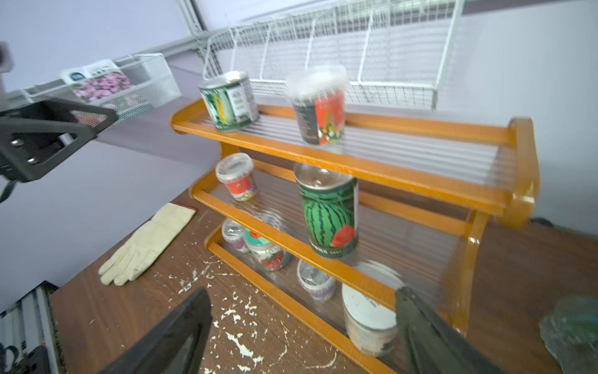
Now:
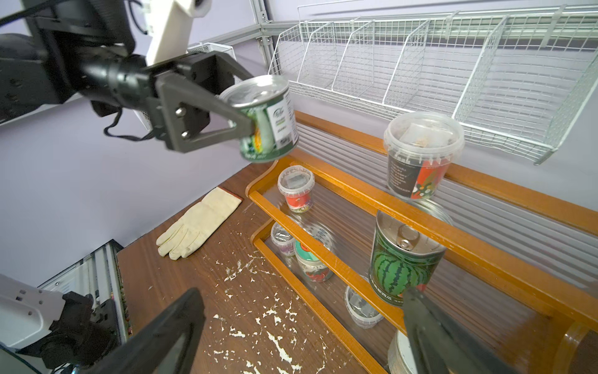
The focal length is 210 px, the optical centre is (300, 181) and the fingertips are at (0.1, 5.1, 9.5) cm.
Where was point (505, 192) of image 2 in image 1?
[400, 124]
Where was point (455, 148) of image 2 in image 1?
[338, 83]
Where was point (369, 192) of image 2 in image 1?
[286, 148]
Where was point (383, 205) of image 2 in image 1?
[295, 154]
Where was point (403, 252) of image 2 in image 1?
[315, 190]
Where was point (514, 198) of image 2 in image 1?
[409, 127]
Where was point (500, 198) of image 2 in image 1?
[395, 130]
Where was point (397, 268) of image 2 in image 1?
[318, 212]
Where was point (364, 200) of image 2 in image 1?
[280, 155]
